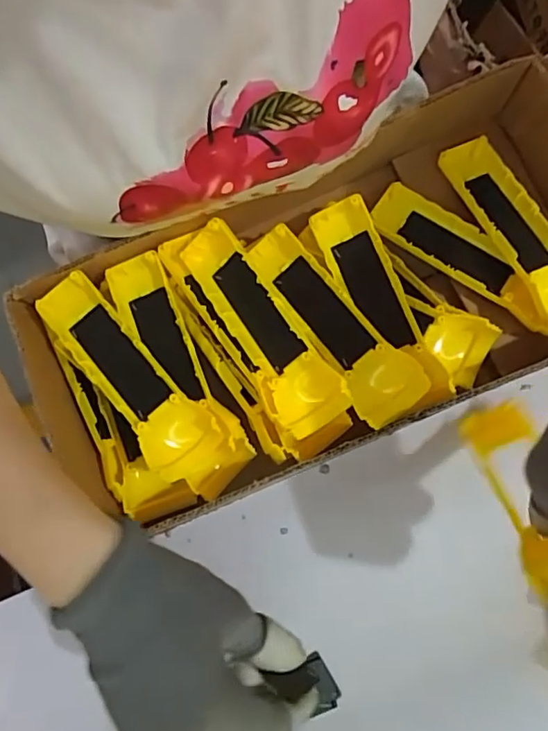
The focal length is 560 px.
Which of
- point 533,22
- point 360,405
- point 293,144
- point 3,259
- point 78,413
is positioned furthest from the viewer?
point 3,259

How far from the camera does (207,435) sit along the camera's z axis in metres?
0.382

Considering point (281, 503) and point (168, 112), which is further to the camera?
point (281, 503)

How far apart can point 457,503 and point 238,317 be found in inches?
7.97

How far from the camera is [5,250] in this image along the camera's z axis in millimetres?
1245

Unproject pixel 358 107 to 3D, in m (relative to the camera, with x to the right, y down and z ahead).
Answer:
(0.044, -0.135, 0.291)

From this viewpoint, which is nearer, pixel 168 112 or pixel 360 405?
pixel 168 112

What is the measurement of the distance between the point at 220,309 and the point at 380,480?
16.8 centimetres

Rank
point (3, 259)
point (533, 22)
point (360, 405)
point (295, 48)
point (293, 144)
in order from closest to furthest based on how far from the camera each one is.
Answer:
point (295, 48) → point (293, 144) → point (360, 405) → point (533, 22) → point (3, 259)

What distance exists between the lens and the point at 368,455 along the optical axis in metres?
0.401

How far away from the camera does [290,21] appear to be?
0.775 ft

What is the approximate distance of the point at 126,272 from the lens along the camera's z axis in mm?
419

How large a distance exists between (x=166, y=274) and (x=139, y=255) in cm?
2.4

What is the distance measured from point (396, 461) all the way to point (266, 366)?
0.382ft

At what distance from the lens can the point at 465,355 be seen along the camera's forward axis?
42.2 cm

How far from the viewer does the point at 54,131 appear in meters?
0.252

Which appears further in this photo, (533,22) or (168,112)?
(533,22)

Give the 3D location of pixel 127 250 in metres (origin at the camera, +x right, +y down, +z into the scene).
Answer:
(-0.106, -0.084, 0.404)

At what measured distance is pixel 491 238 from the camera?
42.0cm

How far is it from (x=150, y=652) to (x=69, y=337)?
0.233 metres

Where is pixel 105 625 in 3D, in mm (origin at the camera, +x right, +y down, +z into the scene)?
(-75, 116, 248)

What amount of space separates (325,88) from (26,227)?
1192 mm

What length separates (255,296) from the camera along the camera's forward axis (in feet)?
1.273
